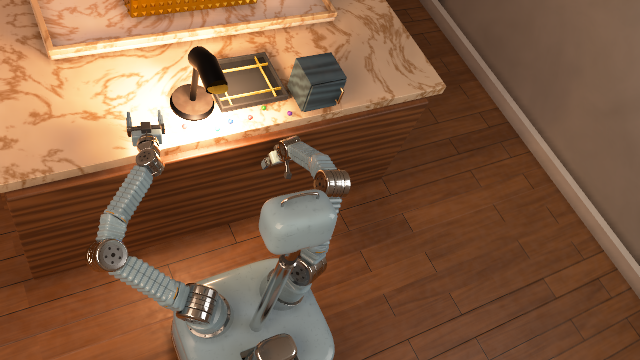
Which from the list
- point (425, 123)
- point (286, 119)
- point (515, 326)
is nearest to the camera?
point (286, 119)

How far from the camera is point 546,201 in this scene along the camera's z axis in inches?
133.84

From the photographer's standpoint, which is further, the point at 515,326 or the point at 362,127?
the point at 515,326

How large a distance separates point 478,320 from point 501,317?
0.439ft

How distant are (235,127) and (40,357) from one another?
1.174 m

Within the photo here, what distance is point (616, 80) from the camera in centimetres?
307.2

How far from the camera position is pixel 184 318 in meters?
1.842

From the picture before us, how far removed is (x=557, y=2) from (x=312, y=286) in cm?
211.2

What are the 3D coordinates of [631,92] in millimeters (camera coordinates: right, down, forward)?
(1623, -456, 3015)

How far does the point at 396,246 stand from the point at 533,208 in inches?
37.16

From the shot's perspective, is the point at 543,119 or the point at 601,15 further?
the point at 543,119

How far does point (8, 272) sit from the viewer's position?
2.389 m

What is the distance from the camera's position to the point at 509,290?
9.796 feet

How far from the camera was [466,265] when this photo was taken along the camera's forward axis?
3.002 meters

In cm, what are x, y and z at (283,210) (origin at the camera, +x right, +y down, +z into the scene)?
(-9.1, 7.6, 145.1)

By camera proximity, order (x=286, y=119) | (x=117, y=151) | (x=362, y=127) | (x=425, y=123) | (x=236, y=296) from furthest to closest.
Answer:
(x=425, y=123) → (x=362, y=127) → (x=286, y=119) → (x=236, y=296) → (x=117, y=151)

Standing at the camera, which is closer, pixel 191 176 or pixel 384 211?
pixel 191 176

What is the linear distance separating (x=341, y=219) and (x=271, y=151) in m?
0.838

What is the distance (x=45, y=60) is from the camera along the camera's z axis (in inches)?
83.05

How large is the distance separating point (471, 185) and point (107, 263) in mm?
2230

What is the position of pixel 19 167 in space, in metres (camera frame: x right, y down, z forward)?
(-0.962, -0.040, 1.854)

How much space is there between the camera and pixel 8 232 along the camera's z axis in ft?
8.136

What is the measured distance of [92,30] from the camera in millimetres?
2214
